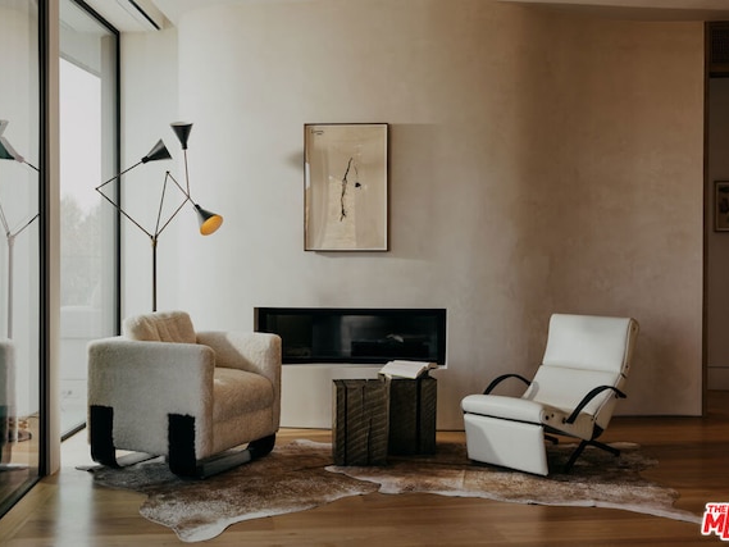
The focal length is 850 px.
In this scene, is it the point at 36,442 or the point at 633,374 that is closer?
the point at 36,442

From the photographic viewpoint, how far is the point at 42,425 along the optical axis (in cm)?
430

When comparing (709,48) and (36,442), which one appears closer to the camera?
(36,442)

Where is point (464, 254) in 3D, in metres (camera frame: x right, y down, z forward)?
(0.68, -0.13, 5.78)

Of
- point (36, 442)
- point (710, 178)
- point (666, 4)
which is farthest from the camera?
point (710, 178)

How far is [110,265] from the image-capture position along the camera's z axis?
20.4ft

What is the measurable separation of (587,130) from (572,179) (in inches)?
14.6

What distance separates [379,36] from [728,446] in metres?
3.43

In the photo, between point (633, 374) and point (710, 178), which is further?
point (710, 178)

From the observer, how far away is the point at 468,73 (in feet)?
18.8

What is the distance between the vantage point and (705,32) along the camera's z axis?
20.2 ft

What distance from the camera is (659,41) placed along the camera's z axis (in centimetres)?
610

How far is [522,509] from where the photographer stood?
3894mm

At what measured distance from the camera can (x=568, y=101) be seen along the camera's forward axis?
5.97m

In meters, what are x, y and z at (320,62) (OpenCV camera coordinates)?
(-0.29, -1.43, 5.75)

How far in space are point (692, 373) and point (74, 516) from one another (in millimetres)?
4399

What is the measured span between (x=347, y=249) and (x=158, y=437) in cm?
199

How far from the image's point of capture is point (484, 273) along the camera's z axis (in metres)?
5.79

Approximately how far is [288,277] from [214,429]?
1.67 m

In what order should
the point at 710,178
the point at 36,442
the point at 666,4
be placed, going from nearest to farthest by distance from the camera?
the point at 36,442
the point at 666,4
the point at 710,178

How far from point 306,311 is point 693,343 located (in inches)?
110

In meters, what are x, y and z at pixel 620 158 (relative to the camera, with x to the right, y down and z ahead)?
(1.82, -0.82, 6.09)

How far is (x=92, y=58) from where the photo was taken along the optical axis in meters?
5.82
